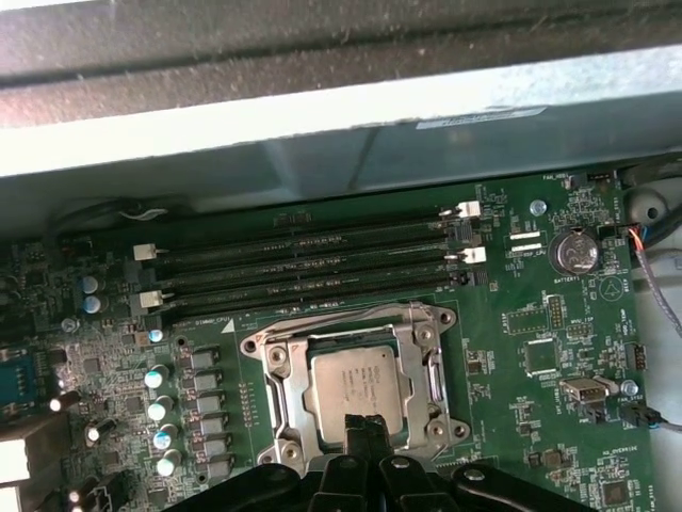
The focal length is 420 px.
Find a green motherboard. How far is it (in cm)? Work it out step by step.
Pixel: (143, 315)
Edge pixels: (29, 379), (639, 339)
Size in the image = √((639 − 29)² + (379 − 339)²) = 611 px
Actual size ≈ 29.6 cm
Depth = focal length × actual size ÷ size in the image = 420 × 29.6 ÷ 611 = 20.3 cm
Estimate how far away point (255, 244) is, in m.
0.197
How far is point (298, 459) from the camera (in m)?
0.195
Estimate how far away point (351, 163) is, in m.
0.130
